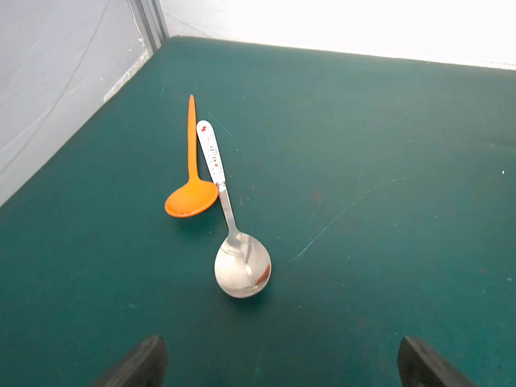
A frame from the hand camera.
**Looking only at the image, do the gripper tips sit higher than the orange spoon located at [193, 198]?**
Nope

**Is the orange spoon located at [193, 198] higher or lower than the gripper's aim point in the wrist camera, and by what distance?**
0.5 in up

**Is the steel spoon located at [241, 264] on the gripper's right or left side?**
Left

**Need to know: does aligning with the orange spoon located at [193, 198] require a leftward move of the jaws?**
Yep

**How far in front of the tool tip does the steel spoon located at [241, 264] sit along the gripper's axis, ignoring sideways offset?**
Around 2.2 in

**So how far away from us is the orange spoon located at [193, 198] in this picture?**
Around 7.4 in

